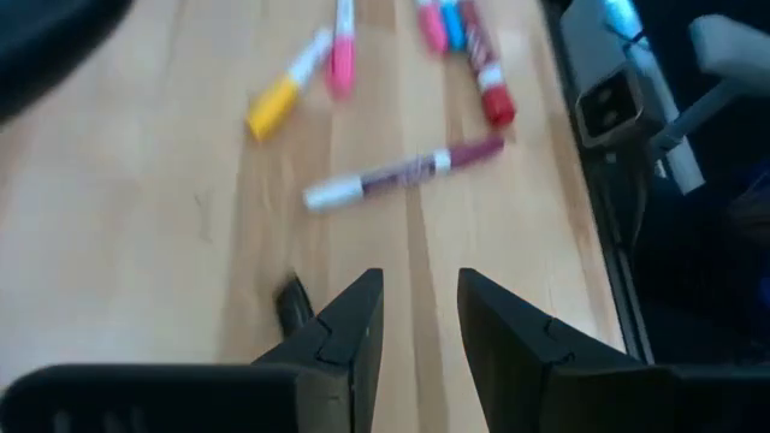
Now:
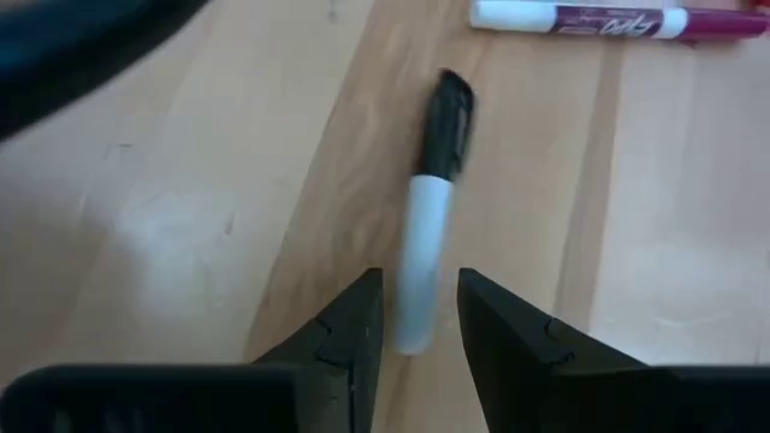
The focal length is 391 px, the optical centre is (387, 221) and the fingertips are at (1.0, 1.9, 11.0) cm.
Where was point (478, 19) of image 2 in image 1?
[310, 212]
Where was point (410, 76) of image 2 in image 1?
[271, 268]
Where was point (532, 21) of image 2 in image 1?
[348, 199]
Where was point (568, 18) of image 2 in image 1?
[370, 180]
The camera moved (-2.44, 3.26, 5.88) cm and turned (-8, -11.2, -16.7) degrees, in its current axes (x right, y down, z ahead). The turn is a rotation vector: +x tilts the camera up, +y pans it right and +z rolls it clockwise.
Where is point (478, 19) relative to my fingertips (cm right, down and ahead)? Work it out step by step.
Same point in image 1: (310, 212)
Lens distortion: small
Corrected for the turn = (310, 212) rotated by (8, 11.2, 16.7) degrees = (400, 147)
Shift in y = 147 - 19 = 128 px
Pixels from centre = 147 - 221 = -74 px
Depth = (focal length * move down - pixels from centre * move ahead) / shift = (391 * 3.26 - (-74) * 5.88) / 128 = (1274.66 - (-435.12)) / 128 = 1709.78 / 128 = 13.4 cm
Right of the camera = (x - centre x) * depth / focal length = (478 - 387) * 13.4 / 391 = 3.1 cm
Down from the camera = (y - centre y) * depth / focal length = (19 - 221) * 13.4 / 391 = -6.9 cm
Offset = (right, down, depth) - fingertips = (3.1, -6.9, 13.4) - (1.0, 1.9, 11.0) = (2.1, -8.8, 2.4) cm
If I closed now, would that point be between the fingertips? no
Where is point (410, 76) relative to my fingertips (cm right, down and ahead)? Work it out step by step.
Same point in image 1: (271, 268)
Lens distortion: small
Corrected for the turn = (271, 268) rotated by (8, 11.2, 16.7) degrees = (349, 190)
Shift in y = 190 - 76 = 114 px
Pixels from centre = 190 - 221 = -31 px
Depth = (focal length * move down - pixels from centre * move ahead) / shift = (391 * 3.26 - (-31) * 5.88) / 114 = (1274.66 - (-182.28)) / 114 = 1456.94 / 114 = 12.8 cm
Right of the camera = (x - centre x) * depth / focal length = (410 - 387) * 12.8 / 391 = 0.8 cm
Down from the camera = (y - centre y) * depth / focal length = (76 - 221) * 12.8 / 391 = -4.7 cm
Offset = (right, down, depth) - fingertips = (0.8, -4.7, 12.8) - (1.0, 1.9, 11.0) = (-0.2, -6.6, 1.8) cm
If I closed now, would that point be between the fingertips? no
